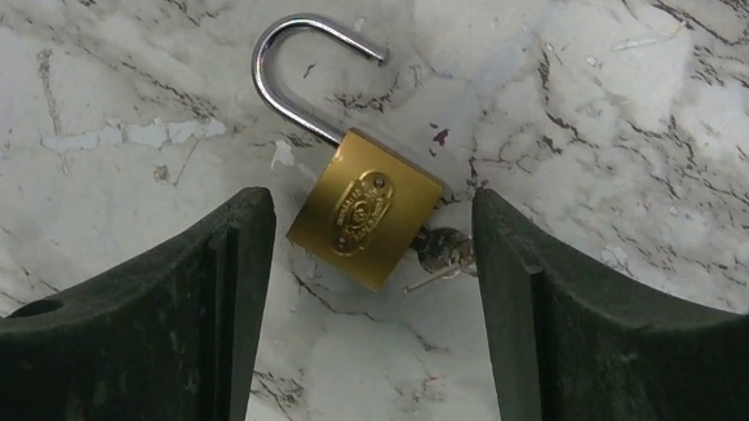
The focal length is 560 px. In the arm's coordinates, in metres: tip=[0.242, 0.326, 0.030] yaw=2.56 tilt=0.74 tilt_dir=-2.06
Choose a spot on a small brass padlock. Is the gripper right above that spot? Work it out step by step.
Small brass padlock: pixel (373, 198)
Spot straight below the gripper: (372, 197)
Offset right in the picture: about 0.000 m
Offset up in the picture: about 0.000 m
Picture right, in the arm's axes = (cos(yaw), sin(yaw)) = (cos(2.56), sin(2.56)) = (-0.836, 0.549)
Picture up, in the arm's axes = (-sin(yaw), cos(yaw)) = (-0.549, -0.836)
Move = offset right * picture right + offset up * picture up = 0.000 * (-0.836, 0.549) + 0.000 * (-0.549, -0.836) = (0.000, 0.000) m
New position = tip + move = (0.242, 0.326) + (0.000, 0.000) = (0.242, 0.326) m
Distance to move = sqrt(0.000^2 + 0.000^2) = 0.000 m
Lined up (within 0.02 m)? 0.000 < 0.02, so yes
